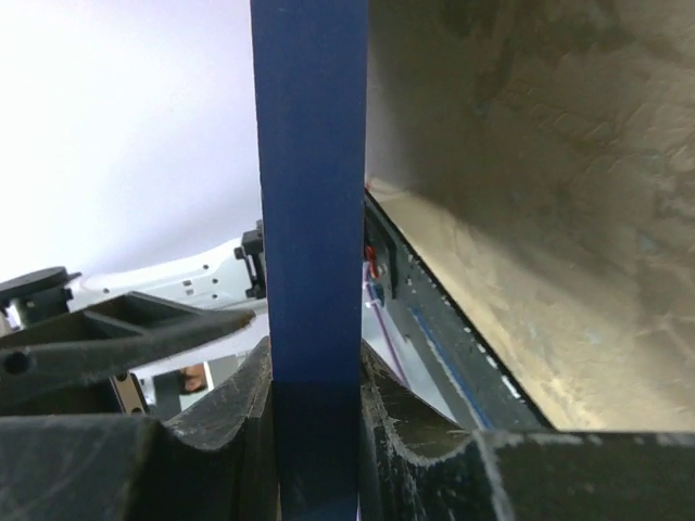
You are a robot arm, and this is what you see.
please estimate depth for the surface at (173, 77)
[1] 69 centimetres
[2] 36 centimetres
[1] 69 centimetres
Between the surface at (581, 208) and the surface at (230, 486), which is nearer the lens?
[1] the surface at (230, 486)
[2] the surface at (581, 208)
[1] the surface at (230, 486)
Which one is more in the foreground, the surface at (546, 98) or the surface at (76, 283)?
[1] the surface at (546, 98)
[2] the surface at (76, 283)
[1] the surface at (546, 98)
